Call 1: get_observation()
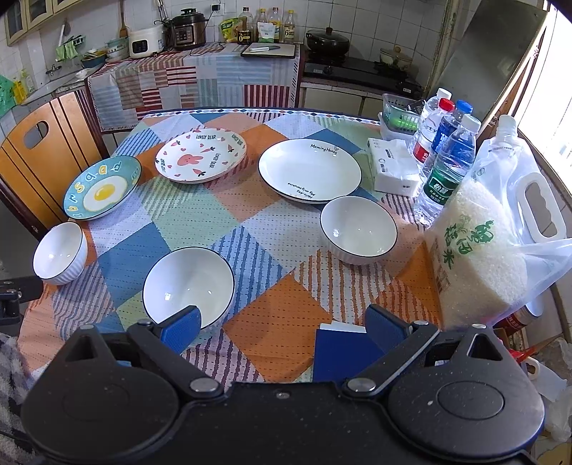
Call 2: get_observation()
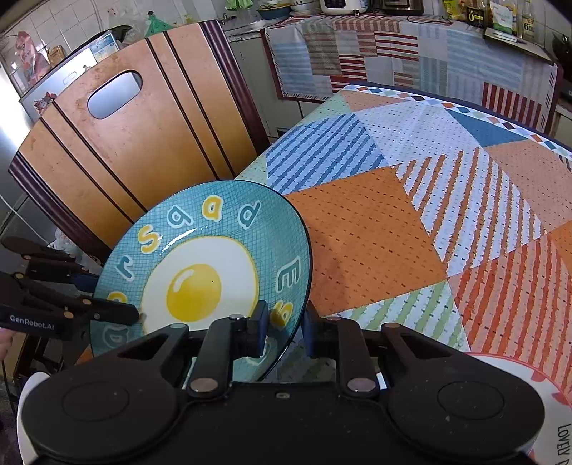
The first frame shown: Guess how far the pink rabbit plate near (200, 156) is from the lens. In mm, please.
544 millimeters
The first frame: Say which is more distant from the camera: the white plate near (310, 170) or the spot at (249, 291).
the white plate near (310, 170)
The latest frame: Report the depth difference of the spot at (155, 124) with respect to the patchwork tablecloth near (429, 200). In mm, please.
160 millimeters
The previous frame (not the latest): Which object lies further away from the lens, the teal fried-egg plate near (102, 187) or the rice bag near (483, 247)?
the teal fried-egg plate
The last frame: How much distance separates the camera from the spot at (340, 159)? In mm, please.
255 millimeters
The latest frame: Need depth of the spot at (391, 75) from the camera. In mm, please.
864 millimeters
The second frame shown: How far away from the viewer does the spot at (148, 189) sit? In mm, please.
391 millimeters
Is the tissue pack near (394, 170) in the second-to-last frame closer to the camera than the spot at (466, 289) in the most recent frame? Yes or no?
no
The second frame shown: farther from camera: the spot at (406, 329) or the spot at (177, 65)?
the spot at (177, 65)
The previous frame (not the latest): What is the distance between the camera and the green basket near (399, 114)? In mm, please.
534 millimeters
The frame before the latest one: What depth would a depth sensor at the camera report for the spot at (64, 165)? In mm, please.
562 millimeters
